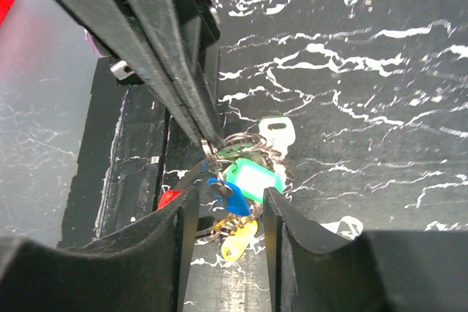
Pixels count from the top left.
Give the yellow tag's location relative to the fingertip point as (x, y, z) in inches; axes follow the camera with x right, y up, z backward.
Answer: [0.0, -2.6, -5.1]
